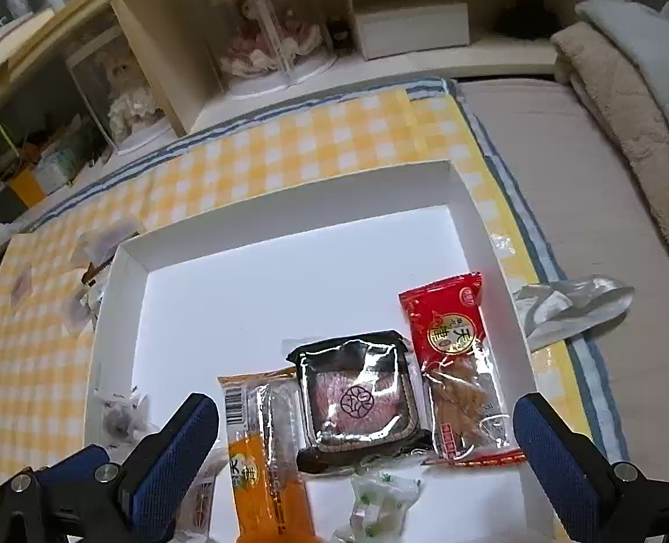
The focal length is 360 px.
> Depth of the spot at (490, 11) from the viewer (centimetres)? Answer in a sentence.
From the viewpoint of this photo, the spot at (490, 11) is 50.5 cm away.
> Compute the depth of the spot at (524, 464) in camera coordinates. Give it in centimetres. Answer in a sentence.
In camera coordinates, the spot at (524, 464) has a depth of 17.1 cm.
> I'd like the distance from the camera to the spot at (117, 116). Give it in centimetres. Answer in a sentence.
In camera coordinates, the spot at (117, 116) has a depth of 47.4 cm.
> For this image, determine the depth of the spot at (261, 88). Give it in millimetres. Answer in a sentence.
The spot at (261, 88) lies at roughly 475 mm from the camera.
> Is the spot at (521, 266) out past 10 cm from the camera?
yes
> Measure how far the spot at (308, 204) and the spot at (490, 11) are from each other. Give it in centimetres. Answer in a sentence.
The direct distance between the spot at (308, 204) and the spot at (490, 11) works out to 58.8 cm.
